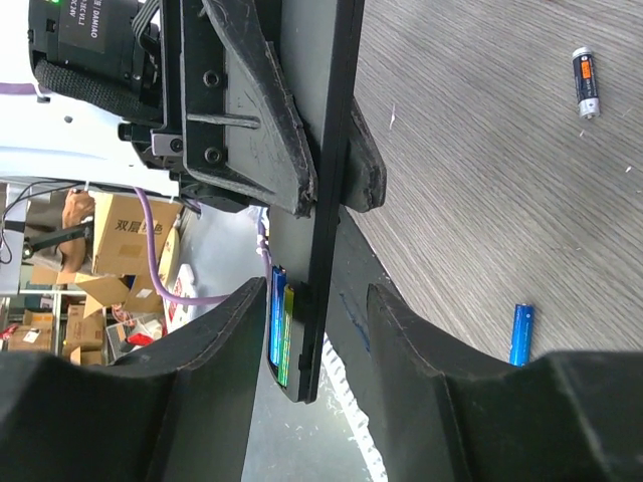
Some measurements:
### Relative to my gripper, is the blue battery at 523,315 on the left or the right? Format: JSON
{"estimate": "right"}

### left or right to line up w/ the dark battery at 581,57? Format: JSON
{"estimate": "right"}

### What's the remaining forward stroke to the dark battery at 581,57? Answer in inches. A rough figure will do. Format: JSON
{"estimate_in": 6}

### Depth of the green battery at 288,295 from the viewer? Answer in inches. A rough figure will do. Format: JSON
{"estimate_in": 6}

